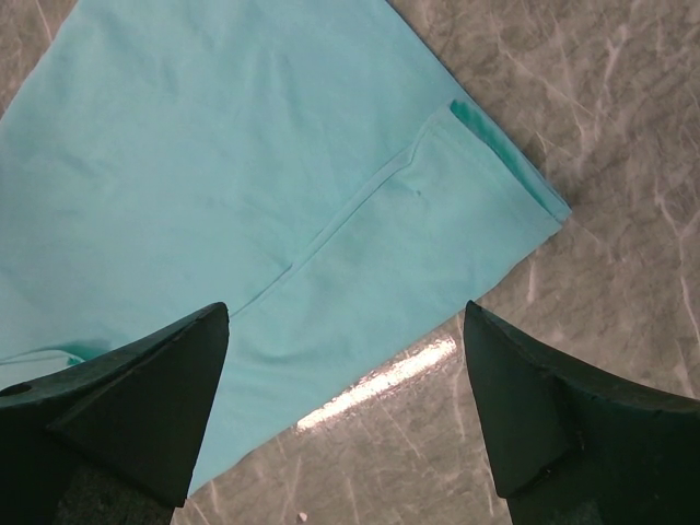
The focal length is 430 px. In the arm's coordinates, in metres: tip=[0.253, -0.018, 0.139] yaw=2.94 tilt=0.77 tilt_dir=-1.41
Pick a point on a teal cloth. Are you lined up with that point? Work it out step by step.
Teal cloth: pixel (278, 159)
Where the gripper would land, going straight down: (420, 257)
Error right in the image ~ -0.098 m
Error up in the image ~ 0.063 m
Image right, in the arm's axes = (cos(yaw), sin(yaw)) = (cos(2.94), sin(2.94)) = (-0.980, 0.200)
Image up, in the arm's axes = (-sin(yaw), cos(yaw)) = (-0.200, -0.980)
Move = error right * image right + error up * image up = -0.098 * (-0.980, 0.200) + 0.063 * (-0.200, -0.980) = (0.083, -0.081) m
New position = tip + move = (0.253, -0.018) + (0.083, -0.081) = (0.336, -0.099) m
Length of the move = sqrt(0.083**2 + (-0.081)**2) = 0.116 m
Lined up (within 0.02 m)? 0.116 >= 0.02, so no
